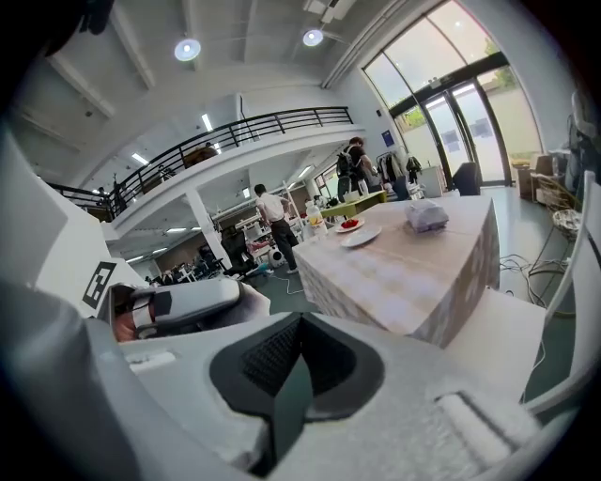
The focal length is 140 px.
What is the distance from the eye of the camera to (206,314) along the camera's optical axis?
0.09m

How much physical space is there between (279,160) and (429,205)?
3956 mm

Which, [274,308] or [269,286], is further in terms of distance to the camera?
[269,286]

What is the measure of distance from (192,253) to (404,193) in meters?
6.30

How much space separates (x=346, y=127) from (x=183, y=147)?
14.950ft

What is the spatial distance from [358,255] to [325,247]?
0.618 feet

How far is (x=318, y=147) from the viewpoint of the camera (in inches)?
146.70

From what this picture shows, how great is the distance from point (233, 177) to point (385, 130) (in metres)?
4.48

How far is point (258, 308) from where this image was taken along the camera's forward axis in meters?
0.12

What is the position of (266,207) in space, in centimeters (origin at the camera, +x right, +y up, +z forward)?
(-55.8, 51.9, 214.1)

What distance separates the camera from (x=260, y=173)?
3.90 metres

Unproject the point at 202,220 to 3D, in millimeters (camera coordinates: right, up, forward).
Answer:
(-2128, 431, 2654)

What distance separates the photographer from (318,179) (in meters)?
4.94

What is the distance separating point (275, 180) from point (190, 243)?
3.83m

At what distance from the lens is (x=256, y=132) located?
3.06 metres

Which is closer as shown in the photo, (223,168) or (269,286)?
(269,286)

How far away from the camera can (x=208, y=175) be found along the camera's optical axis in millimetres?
2631

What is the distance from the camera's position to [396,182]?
7.135 ft

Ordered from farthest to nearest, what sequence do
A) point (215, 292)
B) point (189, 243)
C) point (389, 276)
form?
point (189, 243)
point (389, 276)
point (215, 292)

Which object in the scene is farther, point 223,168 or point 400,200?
point 223,168

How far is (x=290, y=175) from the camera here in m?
4.71

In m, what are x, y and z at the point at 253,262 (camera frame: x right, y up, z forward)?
(-0.867, -0.392, 2.421)

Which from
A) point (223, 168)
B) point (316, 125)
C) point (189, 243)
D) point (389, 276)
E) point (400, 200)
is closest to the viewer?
point (389, 276)
